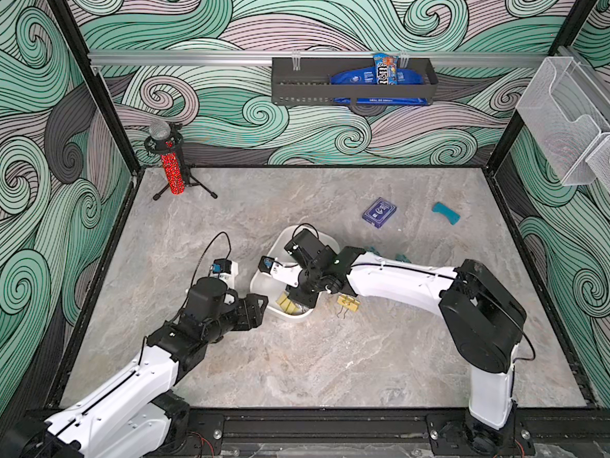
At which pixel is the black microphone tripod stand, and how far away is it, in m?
(172, 145), 0.955 m
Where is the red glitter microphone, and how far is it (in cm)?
(174, 178), 104.7 cm
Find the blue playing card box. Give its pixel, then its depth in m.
(377, 213), 1.090 m
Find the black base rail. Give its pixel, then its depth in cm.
(437, 435), 74.1 cm
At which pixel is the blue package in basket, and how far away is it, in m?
(387, 71), 0.918 m
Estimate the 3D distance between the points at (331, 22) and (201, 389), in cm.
89.4
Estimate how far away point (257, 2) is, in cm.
89.1
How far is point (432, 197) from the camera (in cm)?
116.2
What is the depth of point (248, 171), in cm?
123.6
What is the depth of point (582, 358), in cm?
88.8
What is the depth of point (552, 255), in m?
0.997
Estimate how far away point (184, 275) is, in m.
0.988
